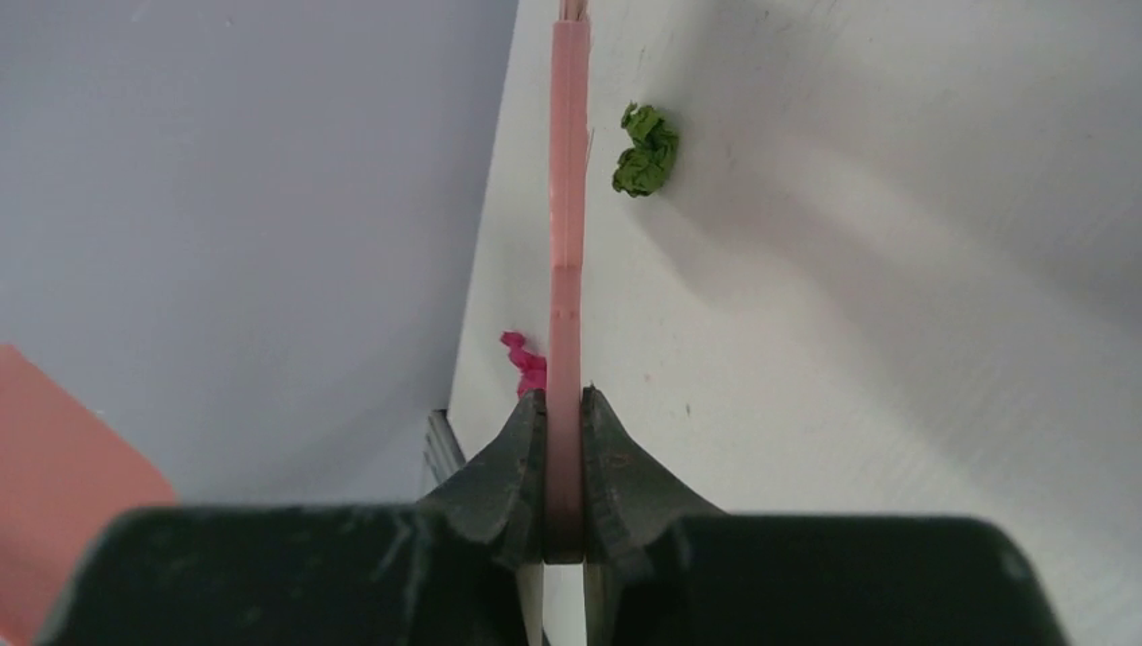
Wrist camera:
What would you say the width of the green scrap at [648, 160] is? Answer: around 2.4 cm
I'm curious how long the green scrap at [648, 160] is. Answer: around 4.3 cm
